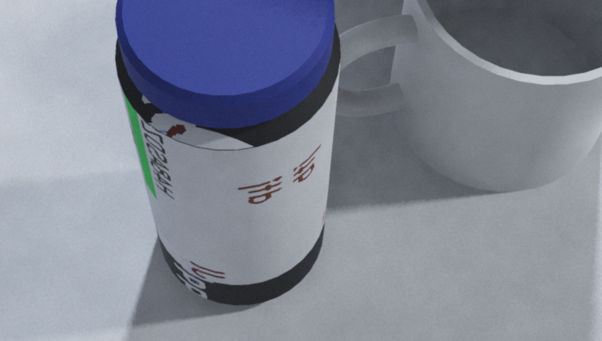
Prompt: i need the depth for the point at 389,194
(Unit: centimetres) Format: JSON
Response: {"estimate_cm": 41.3}

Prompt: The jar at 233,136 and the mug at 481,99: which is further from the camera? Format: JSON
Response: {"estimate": "mug"}

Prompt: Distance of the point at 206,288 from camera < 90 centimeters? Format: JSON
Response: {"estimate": true}

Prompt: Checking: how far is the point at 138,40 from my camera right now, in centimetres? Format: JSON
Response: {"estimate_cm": 26.9}

